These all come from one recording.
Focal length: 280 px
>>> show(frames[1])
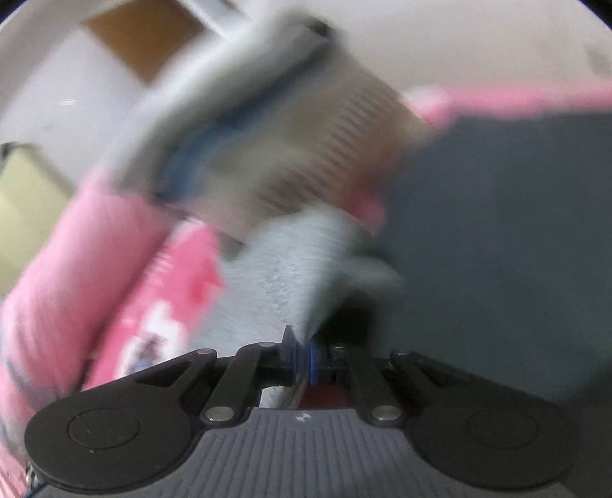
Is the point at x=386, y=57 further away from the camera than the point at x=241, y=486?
Yes.
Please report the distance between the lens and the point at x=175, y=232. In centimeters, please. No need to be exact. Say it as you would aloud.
Sixty-four centimetres.
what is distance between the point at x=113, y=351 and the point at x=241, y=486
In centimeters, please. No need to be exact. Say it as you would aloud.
Sixty-one centimetres.
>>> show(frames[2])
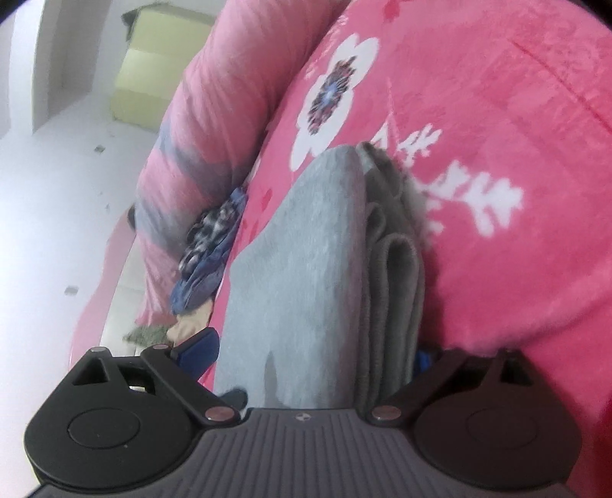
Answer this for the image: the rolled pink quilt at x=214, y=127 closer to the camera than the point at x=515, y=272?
No.
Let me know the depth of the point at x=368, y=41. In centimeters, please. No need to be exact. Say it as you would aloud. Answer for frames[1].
Ninety-nine centimetres.
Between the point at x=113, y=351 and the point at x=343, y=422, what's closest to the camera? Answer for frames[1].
The point at x=343, y=422.
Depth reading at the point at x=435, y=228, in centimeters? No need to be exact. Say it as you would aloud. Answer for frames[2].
Fifteen centimetres.
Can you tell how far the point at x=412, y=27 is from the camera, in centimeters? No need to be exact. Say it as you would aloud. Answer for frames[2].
Twenty-three centimetres.
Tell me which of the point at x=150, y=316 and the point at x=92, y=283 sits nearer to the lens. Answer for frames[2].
The point at x=150, y=316.
